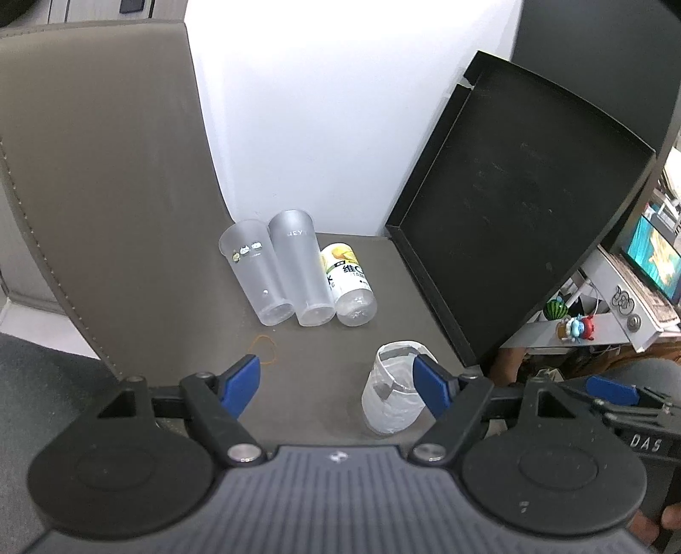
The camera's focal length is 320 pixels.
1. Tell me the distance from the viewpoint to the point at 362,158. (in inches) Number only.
19.6
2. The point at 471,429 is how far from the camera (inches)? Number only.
2.9
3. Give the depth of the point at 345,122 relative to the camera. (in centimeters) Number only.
43.9
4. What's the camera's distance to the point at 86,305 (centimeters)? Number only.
17.0
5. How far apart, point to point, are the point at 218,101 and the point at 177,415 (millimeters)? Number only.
455
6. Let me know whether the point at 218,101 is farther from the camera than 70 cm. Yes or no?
no
